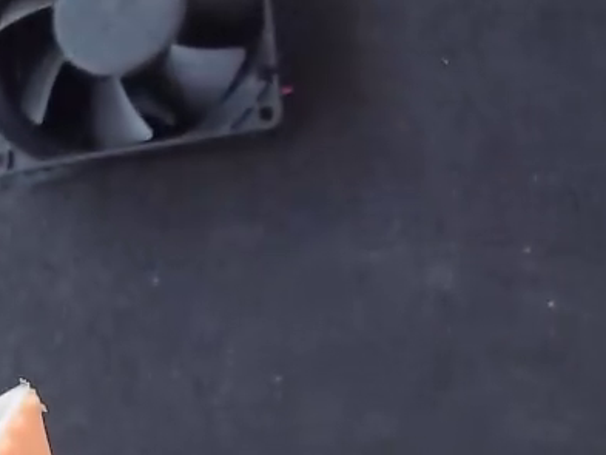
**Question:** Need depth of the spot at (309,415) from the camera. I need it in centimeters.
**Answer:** It's 26.8 cm away.

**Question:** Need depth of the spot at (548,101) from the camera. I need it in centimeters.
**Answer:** It's 27.1 cm away.

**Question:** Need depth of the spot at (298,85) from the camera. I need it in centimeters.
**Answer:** It's 27.3 cm away.

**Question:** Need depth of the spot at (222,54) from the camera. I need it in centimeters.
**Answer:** It's 24.4 cm away.

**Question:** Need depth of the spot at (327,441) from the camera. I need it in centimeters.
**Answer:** It's 26.8 cm away.

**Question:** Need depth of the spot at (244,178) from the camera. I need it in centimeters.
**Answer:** It's 27.2 cm away.

